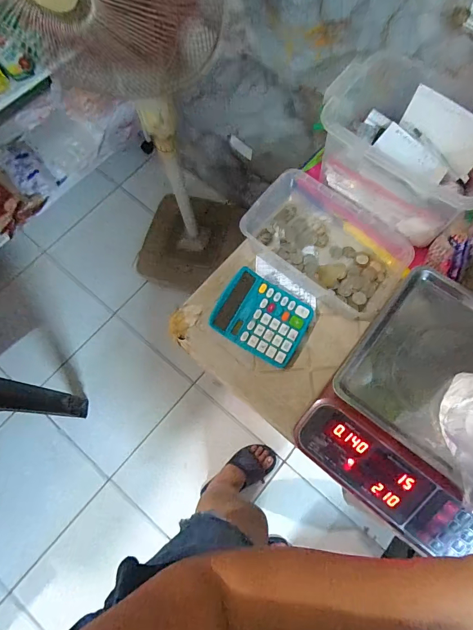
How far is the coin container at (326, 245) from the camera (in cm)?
65.0
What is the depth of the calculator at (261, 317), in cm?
62.3
